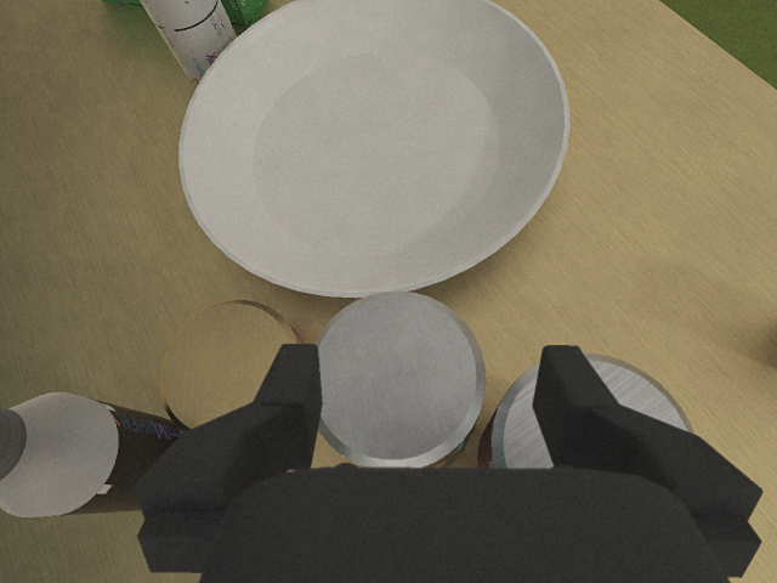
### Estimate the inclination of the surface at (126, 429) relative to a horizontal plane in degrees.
90 deg

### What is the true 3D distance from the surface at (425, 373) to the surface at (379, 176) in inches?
8 in

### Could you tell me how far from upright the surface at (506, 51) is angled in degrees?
52 deg

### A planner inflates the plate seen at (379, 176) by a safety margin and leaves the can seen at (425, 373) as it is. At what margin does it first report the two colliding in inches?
1 in

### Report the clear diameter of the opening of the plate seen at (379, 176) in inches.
10 in

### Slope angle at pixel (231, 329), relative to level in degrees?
0 deg

